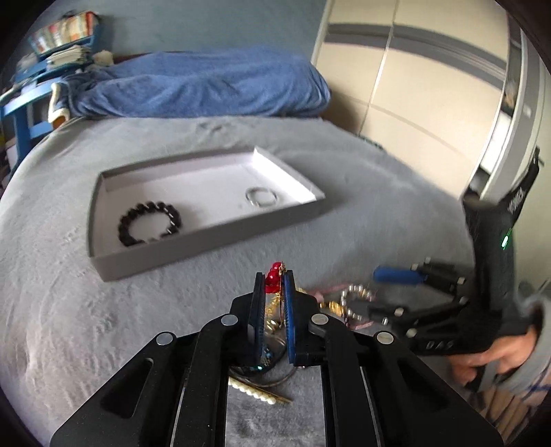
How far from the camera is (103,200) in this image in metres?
0.231

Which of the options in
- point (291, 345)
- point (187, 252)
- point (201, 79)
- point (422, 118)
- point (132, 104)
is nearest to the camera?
point (291, 345)

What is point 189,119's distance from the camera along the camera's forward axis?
2.257 ft

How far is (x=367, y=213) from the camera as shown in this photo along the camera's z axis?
349mm

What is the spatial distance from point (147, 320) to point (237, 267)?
0.103 meters

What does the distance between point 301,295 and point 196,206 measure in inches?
8.61

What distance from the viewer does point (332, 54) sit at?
1385mm

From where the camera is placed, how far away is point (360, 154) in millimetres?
652

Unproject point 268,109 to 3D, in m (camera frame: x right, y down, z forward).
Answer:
(-0.031, -0.535, 0.862)

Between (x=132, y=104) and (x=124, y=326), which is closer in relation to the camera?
(x=124, y=326)

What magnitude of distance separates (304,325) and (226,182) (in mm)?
290

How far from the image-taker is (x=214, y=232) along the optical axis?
201 mm

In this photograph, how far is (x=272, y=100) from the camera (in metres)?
0.842

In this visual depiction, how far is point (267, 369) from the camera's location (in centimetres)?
13.5

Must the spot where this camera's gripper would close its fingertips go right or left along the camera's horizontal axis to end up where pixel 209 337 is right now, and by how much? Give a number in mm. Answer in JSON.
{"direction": "left", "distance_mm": 24}

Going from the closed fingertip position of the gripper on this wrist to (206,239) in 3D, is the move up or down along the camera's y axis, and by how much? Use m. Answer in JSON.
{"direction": "up", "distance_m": 0.023}

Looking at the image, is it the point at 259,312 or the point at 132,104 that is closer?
the point at 259,312

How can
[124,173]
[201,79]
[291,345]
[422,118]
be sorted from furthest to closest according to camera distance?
[422,118]
[201,79]
[124,173]
[291,345]

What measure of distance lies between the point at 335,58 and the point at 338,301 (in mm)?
2025

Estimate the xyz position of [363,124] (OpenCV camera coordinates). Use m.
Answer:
(0.664, -0.775, 1.374)

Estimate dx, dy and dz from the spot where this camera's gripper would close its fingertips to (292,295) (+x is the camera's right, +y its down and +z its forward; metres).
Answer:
(0.008, -0.003, -0.036)

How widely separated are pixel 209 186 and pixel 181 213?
0.254ft

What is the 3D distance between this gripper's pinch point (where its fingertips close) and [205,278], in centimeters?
9.0

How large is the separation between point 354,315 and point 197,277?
156 millimetres

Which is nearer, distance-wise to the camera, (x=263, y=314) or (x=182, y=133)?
(x=263, y=314)

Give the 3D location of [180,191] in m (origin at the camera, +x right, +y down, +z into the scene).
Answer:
(-0.141, -0.053, 0.290)

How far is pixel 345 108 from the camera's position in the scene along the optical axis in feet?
4.835
